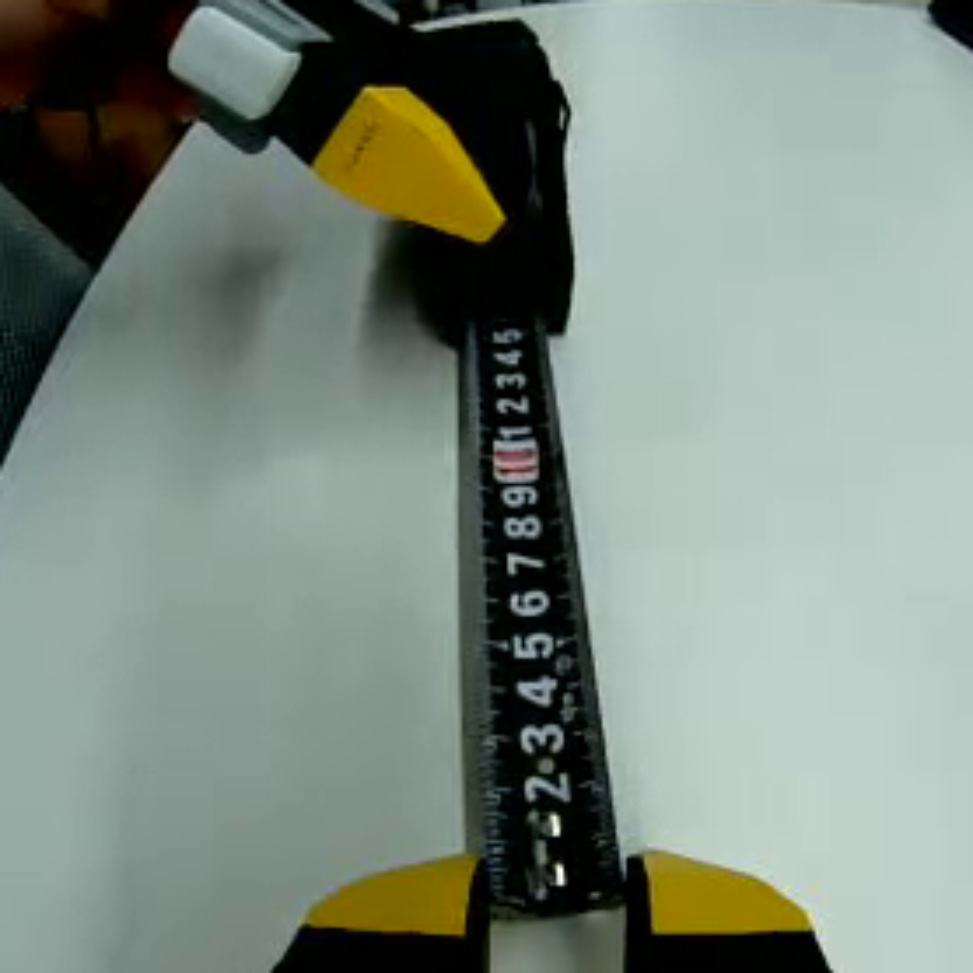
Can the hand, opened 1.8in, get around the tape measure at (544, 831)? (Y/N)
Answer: Y
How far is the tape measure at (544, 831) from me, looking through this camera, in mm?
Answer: Roughly 113mm.
